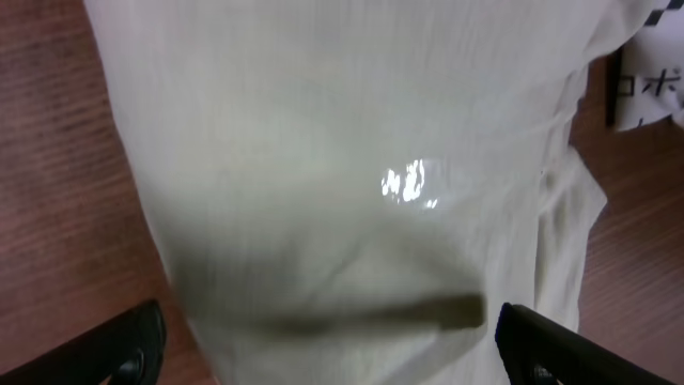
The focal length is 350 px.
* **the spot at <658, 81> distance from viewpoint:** 16.8 centimeters.
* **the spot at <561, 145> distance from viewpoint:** 18.6 centimeters.
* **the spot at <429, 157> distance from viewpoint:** 15.8 centimeters.
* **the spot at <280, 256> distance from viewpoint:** 14.6 centimeters.
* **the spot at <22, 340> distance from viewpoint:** 12.3 centimeters.
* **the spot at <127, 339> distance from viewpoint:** 7.8 centimeters.
